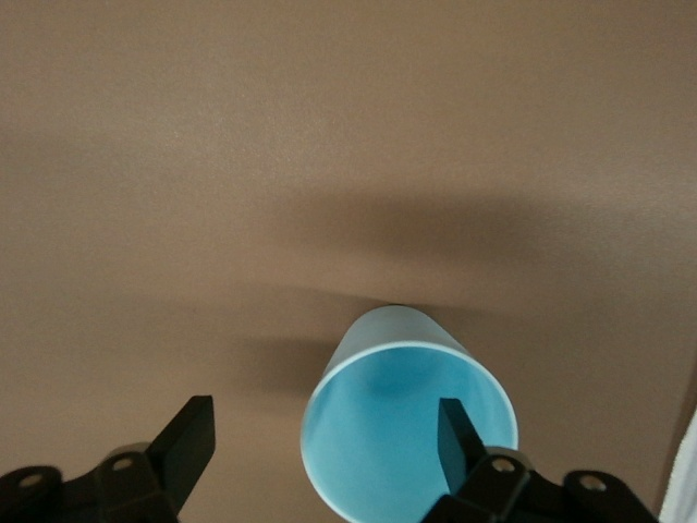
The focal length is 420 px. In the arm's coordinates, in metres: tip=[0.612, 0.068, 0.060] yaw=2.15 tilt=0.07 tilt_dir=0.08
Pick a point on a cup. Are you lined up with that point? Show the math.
Cup: at (368, 440)
Where the gripper would land: (325, 425)
Gap right in the image ≈ 0.017 m
Gap up in the image ≈ -0.021 m
Image right, in the arm's axes = (cos(yaw), sin(yaw)) = (cos(2.15), sin(2.15)) = (-0.547, 0.837)
Image up, in the arm's axes = (-sin(yaw), cos(yaw)) = (-0.837, -0.547)
Move = gap right × image right + gap up × image up = 0.017 × (-0.547, 0.837) + (-0.021) × (-0.837, -0.547) = (0.008, 0.026) m
Goal = tip + move = (0.612, 0.068) + (0.008, 0.026) = (0.620, 0.094) m
Length of the move = √(0.008² + 0.026²) = 0.027 m
Lined up (within 0.02 m)? 0.027 ≥ 0.02, so no
